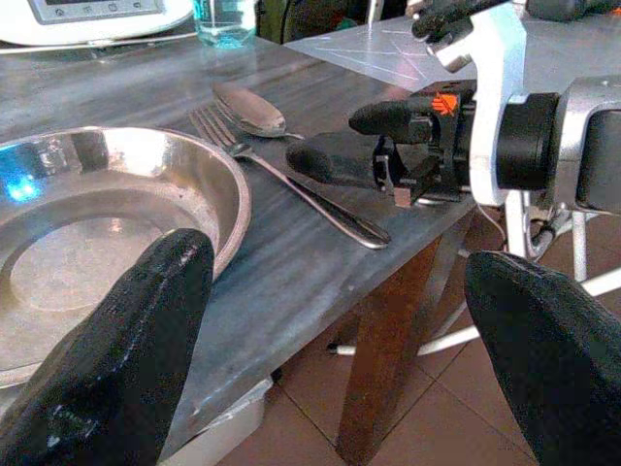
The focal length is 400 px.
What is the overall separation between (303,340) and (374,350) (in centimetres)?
33.8

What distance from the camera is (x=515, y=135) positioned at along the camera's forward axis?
17.0 cm

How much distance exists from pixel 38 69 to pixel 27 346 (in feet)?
1.192

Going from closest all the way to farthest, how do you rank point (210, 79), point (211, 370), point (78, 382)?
point (78, 382) < point (211, 370) < point (210, 79)

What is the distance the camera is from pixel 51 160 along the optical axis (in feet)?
0.732

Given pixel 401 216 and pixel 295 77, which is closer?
pixel 401 216

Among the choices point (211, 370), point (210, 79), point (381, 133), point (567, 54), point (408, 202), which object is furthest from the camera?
point (567, 54)

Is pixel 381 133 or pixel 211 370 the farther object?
pixel 381 133

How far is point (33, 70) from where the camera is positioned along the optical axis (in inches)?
15.80

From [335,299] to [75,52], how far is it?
0.447m

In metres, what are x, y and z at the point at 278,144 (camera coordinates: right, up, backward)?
(-0.026, 0.065, -0.296)

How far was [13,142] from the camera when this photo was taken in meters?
0.216

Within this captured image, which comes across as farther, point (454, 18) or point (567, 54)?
point (567, 54)

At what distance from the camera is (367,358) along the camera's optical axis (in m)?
0.509

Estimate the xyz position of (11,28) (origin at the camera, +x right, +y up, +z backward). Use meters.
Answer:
(-0.299, 0.200, -0.389)

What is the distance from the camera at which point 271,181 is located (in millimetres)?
255

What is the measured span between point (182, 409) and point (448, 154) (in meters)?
0.157

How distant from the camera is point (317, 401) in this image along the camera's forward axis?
0.906m

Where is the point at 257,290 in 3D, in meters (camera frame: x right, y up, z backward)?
(-0.027, -0.029, -0.188)

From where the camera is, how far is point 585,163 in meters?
0.158

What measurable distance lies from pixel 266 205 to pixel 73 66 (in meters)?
0.327

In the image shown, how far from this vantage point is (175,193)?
0.230m

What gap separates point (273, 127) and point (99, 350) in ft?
0.863
